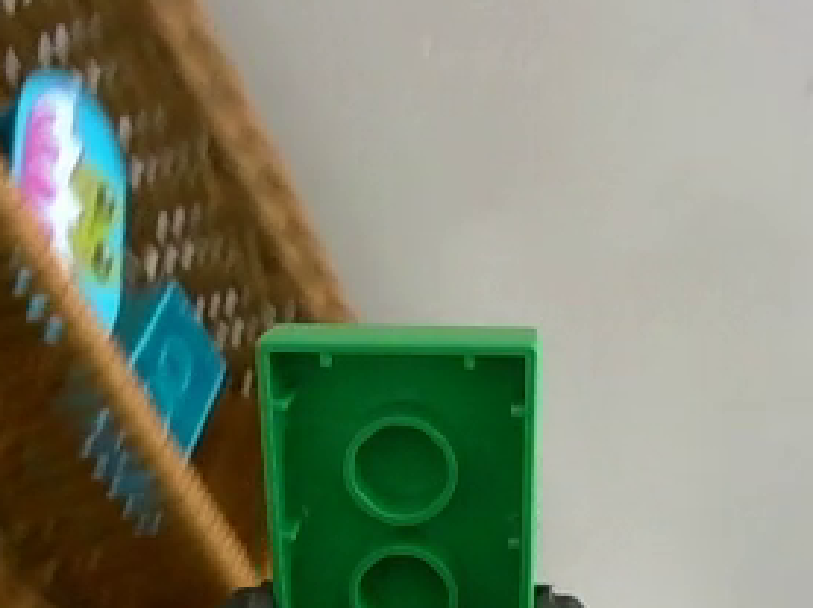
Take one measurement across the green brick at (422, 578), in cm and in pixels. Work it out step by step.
True size ≈ 3.1 cm
Endpoints: (274, 578), (532, 578)
Apparent size = 532 - 274 = 258 px
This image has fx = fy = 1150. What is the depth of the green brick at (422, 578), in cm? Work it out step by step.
Distance = focal length × true size / apparent size = 1150 × 3.1 / 258 = 13.8 cm
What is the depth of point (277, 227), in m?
0.310
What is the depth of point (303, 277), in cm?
32.0
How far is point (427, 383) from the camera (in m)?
0.130
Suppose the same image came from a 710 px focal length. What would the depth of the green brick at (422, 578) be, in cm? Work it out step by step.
Distance = focal length × true size / apparent size = 710 × 3.1 / 258 = 8.5 cm
